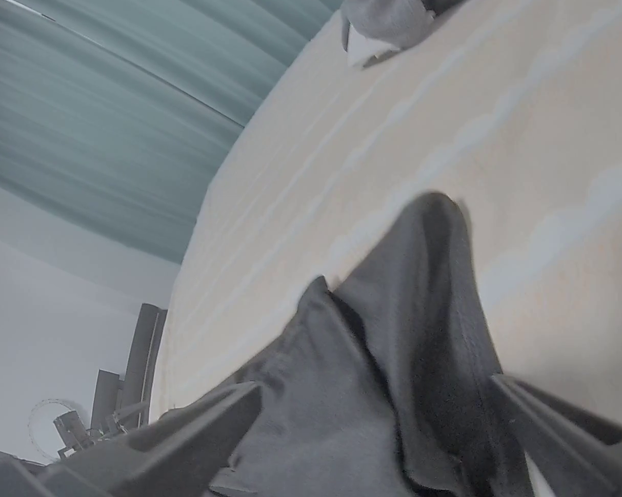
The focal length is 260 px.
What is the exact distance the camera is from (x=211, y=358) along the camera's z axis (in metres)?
0.343

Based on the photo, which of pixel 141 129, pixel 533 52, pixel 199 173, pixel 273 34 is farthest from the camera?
pixel 199 173

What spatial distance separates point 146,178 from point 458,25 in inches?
82.70

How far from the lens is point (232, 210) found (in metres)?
0.568

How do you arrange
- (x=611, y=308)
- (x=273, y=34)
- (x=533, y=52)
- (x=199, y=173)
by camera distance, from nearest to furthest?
(x=611, y=308)
(x=533, y=52)
(x=273, y=34)
(x=199, y=173)

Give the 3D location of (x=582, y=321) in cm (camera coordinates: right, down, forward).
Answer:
(8.4, 2.4, 5.4)

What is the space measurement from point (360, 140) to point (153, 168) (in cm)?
195.2

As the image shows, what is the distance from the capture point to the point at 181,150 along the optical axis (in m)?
1.649

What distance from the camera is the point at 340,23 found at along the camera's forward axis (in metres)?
0.597

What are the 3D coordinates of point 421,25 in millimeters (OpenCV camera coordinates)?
(90, -206, 184)

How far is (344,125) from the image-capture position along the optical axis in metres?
0.256

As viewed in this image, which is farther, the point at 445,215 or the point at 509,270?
the point at 445,215

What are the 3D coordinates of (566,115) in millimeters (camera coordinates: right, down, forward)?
(108, -61, 74)

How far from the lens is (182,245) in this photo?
236.4cm

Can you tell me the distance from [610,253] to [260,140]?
69.1cm

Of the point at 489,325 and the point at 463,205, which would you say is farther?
the point at 463,205

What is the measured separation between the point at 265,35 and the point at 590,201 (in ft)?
5.085

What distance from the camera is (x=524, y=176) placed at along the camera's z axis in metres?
0.087

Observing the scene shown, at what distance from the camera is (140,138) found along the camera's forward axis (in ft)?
5.075

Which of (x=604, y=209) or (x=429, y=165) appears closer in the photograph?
(x=604, y=209)

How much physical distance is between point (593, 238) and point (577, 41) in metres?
0.116

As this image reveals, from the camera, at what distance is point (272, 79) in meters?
1.331

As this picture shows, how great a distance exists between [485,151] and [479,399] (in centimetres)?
11.2
